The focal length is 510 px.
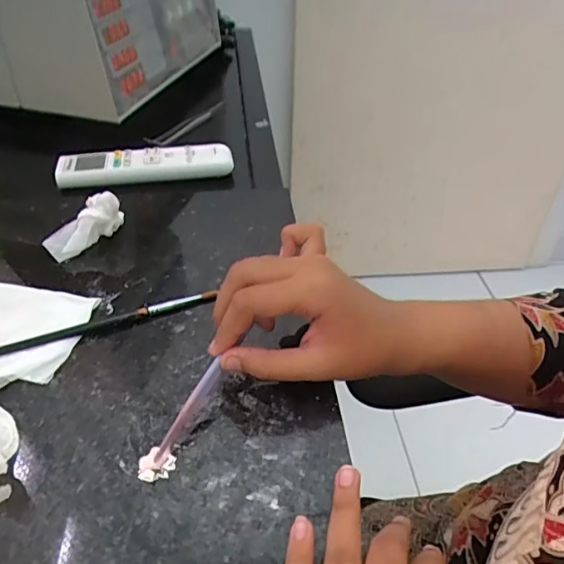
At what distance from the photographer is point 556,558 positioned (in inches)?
6.89

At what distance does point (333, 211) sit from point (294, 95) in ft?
1.150

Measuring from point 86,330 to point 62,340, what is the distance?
1.6cm

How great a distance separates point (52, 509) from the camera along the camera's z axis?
0.255 meters

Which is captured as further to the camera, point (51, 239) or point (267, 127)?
point (267, 127)

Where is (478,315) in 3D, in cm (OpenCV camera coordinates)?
(12.8, 2.2, 33.2)

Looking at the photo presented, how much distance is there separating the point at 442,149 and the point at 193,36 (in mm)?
661

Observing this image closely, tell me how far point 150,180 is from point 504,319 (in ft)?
1.213

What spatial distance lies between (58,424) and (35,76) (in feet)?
1.557

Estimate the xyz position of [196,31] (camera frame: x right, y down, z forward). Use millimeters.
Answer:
(-130, -383, 779)

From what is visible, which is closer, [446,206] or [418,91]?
[418,91]

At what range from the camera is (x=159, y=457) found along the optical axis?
276 millimetres

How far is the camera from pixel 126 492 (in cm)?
26.2

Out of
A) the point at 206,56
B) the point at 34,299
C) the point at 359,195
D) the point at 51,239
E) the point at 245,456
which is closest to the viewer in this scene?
the point at 245,456

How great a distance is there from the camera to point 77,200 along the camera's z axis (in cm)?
47.1

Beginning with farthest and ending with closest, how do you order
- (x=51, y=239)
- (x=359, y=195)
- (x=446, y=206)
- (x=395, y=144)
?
(x=446, y=206) > (x=359, y=195) > (x=395, y=144) > (x=51, y=239)

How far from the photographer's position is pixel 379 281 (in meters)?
1.616

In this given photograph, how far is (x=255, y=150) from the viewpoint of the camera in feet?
2.000

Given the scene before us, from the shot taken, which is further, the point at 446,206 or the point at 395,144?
the point at 446,206

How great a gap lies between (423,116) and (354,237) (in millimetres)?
564

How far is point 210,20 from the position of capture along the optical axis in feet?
2.688

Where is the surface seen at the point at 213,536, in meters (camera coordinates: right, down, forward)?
(-0.033, 0.123, 0.246)

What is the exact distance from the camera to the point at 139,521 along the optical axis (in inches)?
9.89
